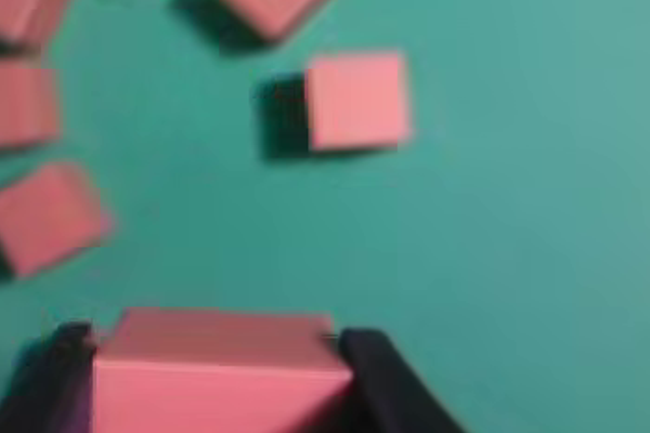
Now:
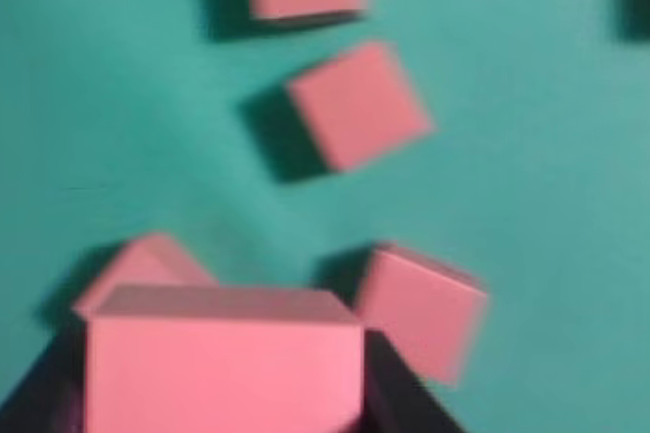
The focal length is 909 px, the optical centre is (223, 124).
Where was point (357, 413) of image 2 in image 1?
on the gripper
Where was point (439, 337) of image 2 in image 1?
hidden
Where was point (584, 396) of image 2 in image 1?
out of view
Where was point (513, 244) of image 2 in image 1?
hidden
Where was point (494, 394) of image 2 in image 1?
out of view
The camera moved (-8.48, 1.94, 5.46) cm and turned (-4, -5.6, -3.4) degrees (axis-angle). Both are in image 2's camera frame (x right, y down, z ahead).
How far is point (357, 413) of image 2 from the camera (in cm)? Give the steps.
Same point in image 1: it moves with the camera, so can't triangulate
Estimated depth ≈ 9.6 cm
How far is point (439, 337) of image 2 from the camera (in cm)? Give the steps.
Same point in image 1: hidden, so can't triangulate
Estimated depth ≈ 25.6 cm
